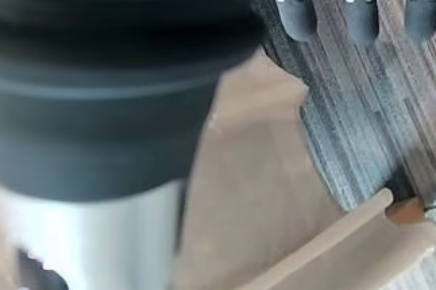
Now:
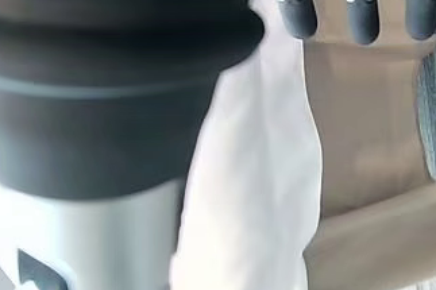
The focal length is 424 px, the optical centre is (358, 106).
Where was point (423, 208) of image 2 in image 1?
[339, 240]
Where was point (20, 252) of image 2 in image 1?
on the gripper
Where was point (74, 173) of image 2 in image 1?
on the gripper
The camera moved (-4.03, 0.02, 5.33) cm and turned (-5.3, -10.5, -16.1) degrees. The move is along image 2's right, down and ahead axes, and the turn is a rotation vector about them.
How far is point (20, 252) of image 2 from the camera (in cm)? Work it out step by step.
Same point in image 1: it moves with the camera, so can't triangulate
Estimated depth ≈ 6.3 cm
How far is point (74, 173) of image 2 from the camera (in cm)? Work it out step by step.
Same point in image 1: it moves with the camera, so can't triangulate
Estimated depth ≈ 5.7 cm
